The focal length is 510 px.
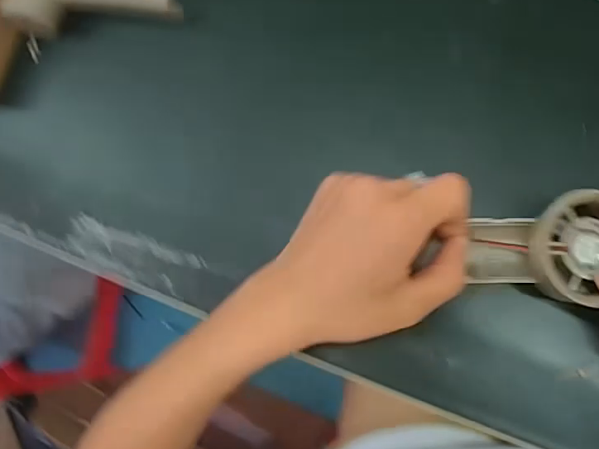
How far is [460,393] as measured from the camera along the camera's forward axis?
0.272m

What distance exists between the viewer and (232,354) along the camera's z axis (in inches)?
9.82

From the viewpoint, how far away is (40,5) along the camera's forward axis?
13.15 inches

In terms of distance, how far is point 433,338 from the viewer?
280 millimetres

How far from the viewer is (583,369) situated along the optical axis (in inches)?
10.10

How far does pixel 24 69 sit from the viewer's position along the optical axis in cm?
37.5

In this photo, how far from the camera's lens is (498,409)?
0.266 metres

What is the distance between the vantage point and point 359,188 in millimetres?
225
